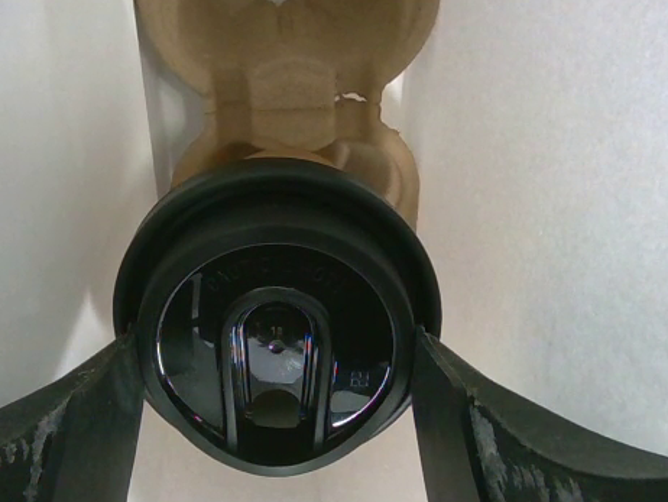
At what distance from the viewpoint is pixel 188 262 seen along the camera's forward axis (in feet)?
0.423

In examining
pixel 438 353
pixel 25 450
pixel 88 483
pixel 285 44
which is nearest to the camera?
pixel 25 450

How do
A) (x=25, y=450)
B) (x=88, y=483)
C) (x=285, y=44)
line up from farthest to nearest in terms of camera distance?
1. (x=285, y=44)
2. (x=88, y=483)
3. (x=25, y=450)

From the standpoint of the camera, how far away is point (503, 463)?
0.269 ft

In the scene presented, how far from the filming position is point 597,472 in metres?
0.061

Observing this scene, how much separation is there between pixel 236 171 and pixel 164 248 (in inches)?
1.03

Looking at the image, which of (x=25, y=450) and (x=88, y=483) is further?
(x=88, y=483)

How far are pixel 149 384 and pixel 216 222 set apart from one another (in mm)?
44

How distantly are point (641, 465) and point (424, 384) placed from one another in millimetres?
67

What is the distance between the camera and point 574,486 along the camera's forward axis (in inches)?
2.40

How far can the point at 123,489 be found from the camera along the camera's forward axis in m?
0.122

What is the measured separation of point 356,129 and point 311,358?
0.255 ft

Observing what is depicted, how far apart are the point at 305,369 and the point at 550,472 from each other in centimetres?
8.0

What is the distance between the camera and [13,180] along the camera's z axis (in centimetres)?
21.0

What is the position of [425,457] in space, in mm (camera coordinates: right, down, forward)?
(21, 48, 131)

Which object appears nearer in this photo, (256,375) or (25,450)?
(25,450)

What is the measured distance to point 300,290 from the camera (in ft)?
0.442

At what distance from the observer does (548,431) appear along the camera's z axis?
84 millimetres

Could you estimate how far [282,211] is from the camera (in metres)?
0.132

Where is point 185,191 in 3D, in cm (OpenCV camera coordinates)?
(-3.6, -1.4, 13.7)

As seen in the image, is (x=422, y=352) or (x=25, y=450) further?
(x=422, y=352)

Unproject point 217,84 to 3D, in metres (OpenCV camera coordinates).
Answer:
(-0.036, -0.052, 0.176)

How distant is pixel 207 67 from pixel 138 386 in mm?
99
